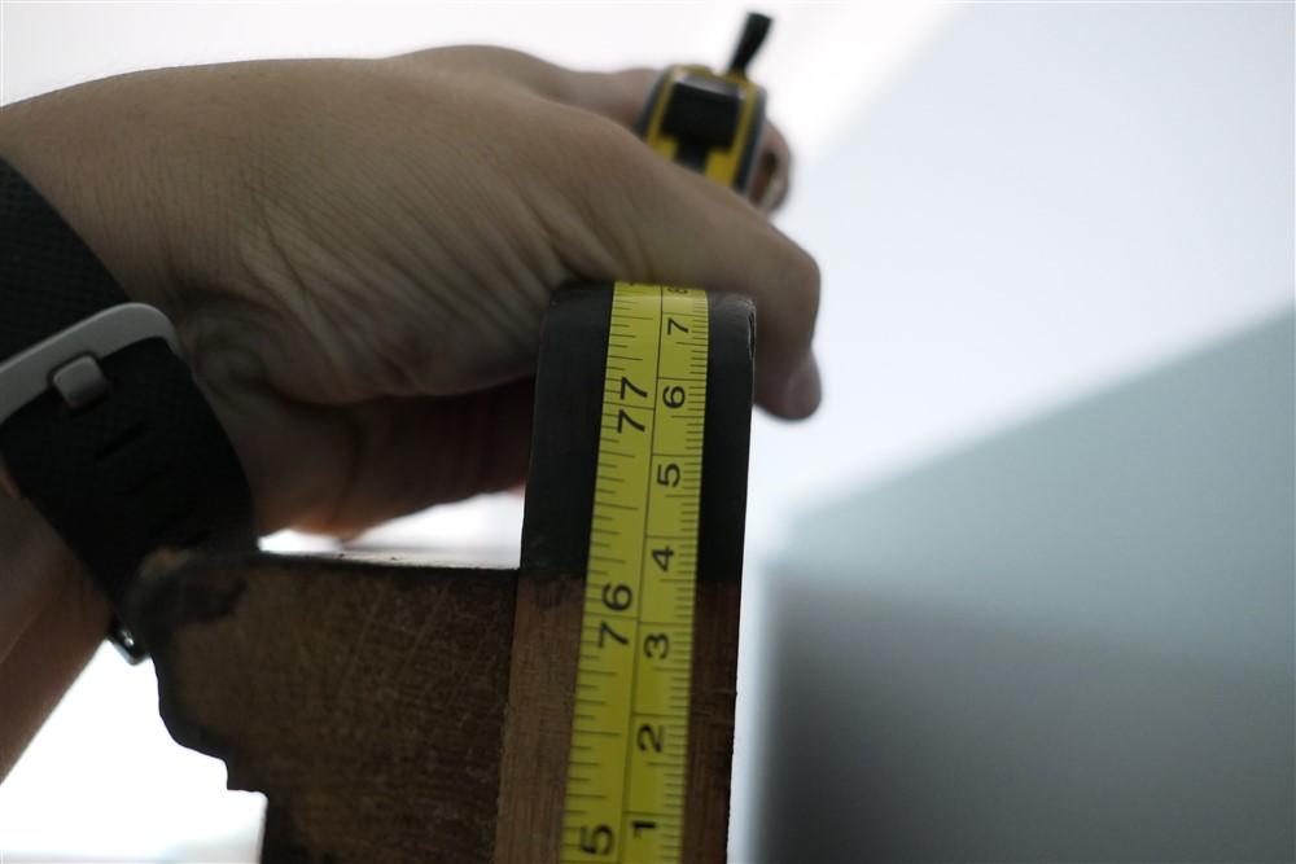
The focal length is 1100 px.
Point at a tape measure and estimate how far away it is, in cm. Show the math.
Pixel: (710, 114)
Edge pixels: (688, 167), (754, 13)
Size in pixels = √((754 - 688)² + (167 - 13)²) = 168 px
Real size ≈ 3.6 cm
Depth = focal length × real size / size in pixels = 1100 × 3.6 / 168 = 23.6 cm
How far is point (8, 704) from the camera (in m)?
0.209
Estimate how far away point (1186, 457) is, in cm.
16.3
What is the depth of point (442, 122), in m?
0.175
